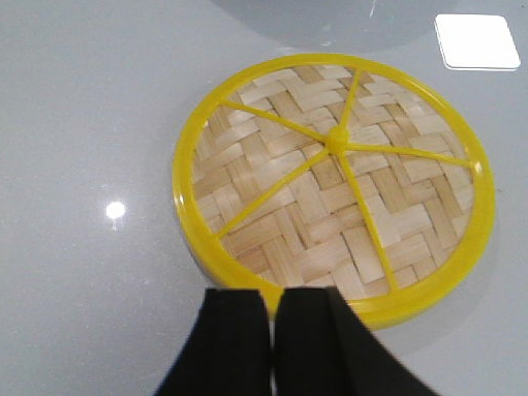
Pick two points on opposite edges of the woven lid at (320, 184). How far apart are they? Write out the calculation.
Real size ~ 21.3 cm
Edge pixels: (175, 161), (492, 213)
Apparent size = sqrt((492 - 175)**2 + (213 - 161)**2) = 321 px
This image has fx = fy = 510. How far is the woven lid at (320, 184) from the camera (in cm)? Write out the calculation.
Distance = focal length * real size / apparent size = 510 * 21.3 / 321 = 33.8 cm
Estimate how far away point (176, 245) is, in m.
0.335
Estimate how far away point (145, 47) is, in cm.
43.5
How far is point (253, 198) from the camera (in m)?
0.322
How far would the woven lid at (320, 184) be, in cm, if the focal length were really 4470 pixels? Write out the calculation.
Distance = focal length * real size / apparent size = 4470 * 21.3 / 321 = 296.6 cm
